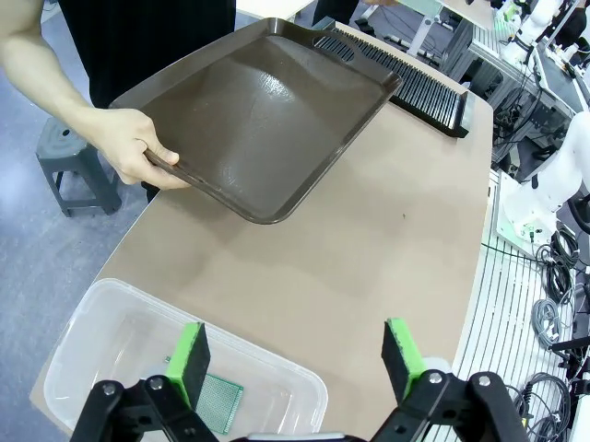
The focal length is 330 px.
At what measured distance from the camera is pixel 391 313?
524mm

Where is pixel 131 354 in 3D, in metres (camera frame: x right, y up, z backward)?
(-0.239, -0.190, -0.419)

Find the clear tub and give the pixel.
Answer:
(259,361)

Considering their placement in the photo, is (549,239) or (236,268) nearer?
(236,268)

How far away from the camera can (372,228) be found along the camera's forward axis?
0.588 m

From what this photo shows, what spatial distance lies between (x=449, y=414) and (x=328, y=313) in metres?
0.422

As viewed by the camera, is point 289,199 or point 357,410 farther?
point 357,410

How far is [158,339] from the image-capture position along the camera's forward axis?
0.438m

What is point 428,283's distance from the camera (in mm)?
562

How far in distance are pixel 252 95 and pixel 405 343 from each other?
45.0cm

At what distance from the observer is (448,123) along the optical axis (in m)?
0.735

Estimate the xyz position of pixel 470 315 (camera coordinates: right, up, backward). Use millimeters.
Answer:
(416, -215, -696)

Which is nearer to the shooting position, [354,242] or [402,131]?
[354,242]

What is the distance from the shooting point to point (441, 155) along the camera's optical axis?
71.1 cm

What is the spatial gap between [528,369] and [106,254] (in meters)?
1.601

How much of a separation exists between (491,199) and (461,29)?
1.902 meters

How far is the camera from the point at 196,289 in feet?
1.583

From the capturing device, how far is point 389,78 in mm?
525
